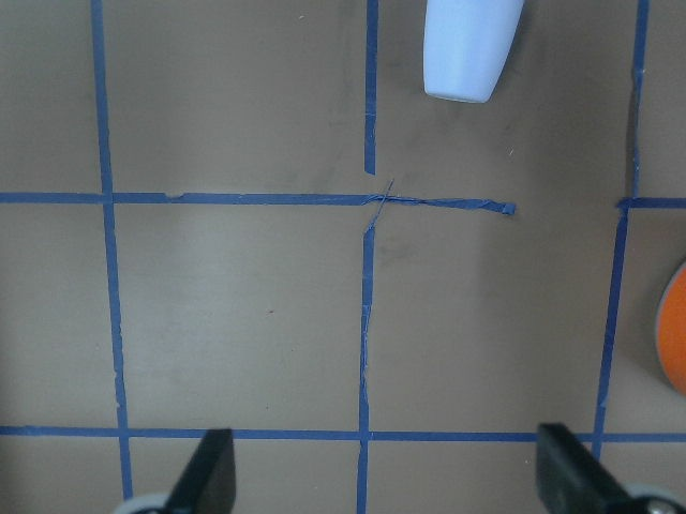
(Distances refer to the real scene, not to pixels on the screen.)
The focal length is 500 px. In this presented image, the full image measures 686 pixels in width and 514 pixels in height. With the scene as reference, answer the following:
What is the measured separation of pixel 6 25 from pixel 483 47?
0.409m

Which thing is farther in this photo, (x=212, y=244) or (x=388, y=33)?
(x=212, y=244)

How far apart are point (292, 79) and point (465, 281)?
0.803 ft

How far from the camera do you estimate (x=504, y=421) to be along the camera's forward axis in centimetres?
50.1

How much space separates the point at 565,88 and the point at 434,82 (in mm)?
133

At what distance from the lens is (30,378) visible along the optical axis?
494mm

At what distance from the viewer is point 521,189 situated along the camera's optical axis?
0.459 metres

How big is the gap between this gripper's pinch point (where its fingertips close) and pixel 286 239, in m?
0.323

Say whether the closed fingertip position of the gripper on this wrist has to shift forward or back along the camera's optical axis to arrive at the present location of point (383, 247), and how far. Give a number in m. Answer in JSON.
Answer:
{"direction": "forward", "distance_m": 0.308}

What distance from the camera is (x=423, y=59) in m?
0.406

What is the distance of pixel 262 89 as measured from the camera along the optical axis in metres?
0.443

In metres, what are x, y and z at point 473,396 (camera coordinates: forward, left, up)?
(0.496, -0.128, -0.138)

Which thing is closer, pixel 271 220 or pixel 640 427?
pixel 271 220

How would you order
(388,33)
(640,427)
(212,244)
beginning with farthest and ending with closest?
1. (640,427)
2. (212,244)
3. (388,33)

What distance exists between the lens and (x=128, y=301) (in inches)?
18.86

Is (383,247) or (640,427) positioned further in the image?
(640,427)

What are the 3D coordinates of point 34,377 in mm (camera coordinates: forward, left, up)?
(494, 308, -118)

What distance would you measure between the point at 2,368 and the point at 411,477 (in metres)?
0.425

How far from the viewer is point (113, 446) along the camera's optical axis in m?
0.507

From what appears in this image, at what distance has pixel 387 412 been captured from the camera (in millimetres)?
499

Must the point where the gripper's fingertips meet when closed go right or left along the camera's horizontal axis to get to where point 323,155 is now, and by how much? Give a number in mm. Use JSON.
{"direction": "left", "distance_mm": 32}

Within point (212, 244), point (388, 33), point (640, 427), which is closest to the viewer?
point (388, 33)

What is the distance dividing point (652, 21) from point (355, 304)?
0.364 meters

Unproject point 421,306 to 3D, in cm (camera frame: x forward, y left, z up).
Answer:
(47.9, -7.4, -4.6)

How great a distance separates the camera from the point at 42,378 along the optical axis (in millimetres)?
494

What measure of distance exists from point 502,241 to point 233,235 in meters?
0.253

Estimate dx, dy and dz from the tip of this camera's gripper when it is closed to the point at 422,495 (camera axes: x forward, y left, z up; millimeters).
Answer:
(355, -69, -188)
